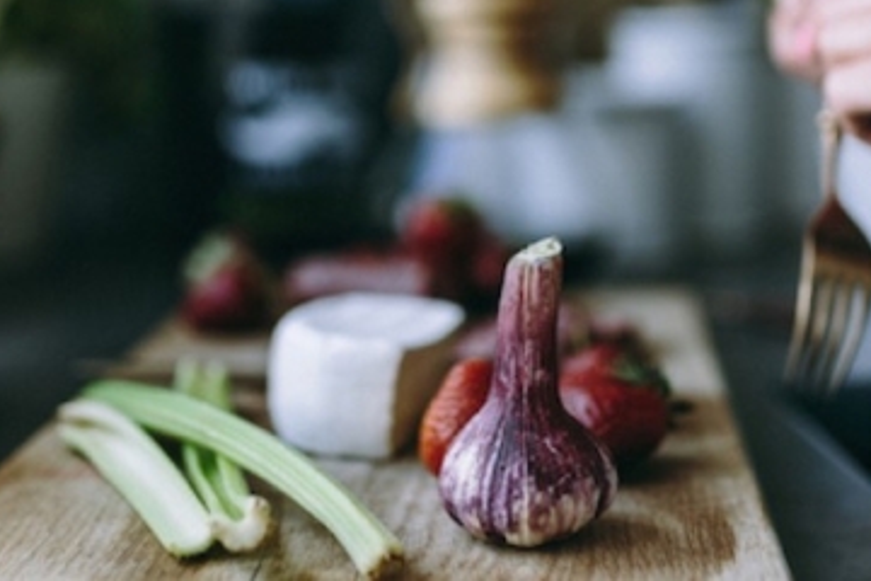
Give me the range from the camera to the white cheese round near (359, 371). roughly 718 millimetres
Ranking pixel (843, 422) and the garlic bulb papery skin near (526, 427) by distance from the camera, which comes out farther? pixel (843, 422)
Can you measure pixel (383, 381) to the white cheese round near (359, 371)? roughly 9 millimetres
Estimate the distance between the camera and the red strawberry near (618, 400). roughly 702 millimetres
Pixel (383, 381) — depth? roughly 718 millimetres
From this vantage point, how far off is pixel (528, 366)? roughly 639 millimetres
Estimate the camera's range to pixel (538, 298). roughly 636 millimetres
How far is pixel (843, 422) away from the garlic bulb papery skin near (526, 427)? roughly 316 millimetres
